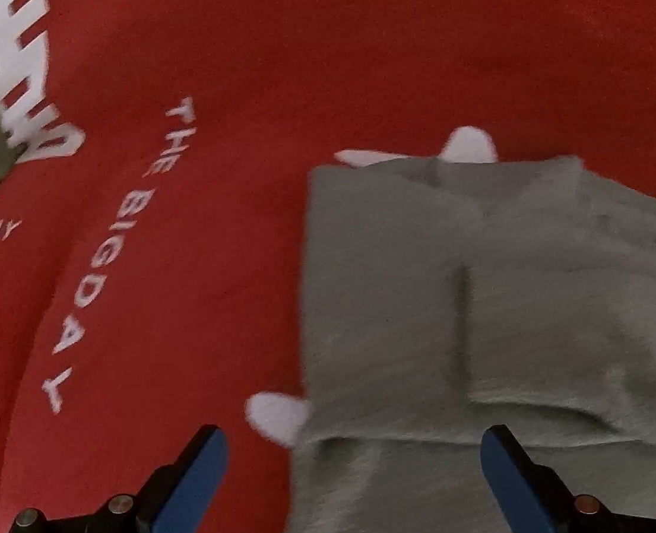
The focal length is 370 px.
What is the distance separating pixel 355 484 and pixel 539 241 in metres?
0.169

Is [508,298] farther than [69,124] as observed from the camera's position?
No

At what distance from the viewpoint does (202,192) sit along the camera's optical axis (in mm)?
269

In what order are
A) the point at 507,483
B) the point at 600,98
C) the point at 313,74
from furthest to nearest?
the point at 313,74 → the point at 600,98 → the point at 507,483

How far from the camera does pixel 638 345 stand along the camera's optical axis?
0.506 ft

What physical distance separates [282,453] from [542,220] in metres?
0.201

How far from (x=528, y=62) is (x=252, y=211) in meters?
0.212

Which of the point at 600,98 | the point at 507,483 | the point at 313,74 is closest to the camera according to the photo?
the point at 507,483

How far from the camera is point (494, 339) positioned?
16.5cm

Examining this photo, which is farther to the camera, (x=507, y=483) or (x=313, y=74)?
(x=313, y=74)

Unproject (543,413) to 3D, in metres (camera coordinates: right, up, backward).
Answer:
(0.104, -0.067, -0.144)

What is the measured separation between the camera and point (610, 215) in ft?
0.675

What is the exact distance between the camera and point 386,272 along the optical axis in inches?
7.39

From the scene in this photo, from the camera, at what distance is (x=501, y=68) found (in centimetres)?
19.9

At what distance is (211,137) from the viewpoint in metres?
0.306

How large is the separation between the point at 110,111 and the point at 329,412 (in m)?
0.373

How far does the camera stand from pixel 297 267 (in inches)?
8.47

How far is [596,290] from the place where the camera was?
0.572ft

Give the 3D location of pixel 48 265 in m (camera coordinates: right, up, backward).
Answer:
(-0.262, 0.014, -0.273)

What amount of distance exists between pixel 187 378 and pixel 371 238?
127 mm

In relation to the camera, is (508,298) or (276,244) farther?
(276,244)

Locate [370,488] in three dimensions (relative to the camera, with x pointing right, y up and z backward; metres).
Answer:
(0.018, -0.095, -0.137)

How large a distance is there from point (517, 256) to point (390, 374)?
0.101 metres
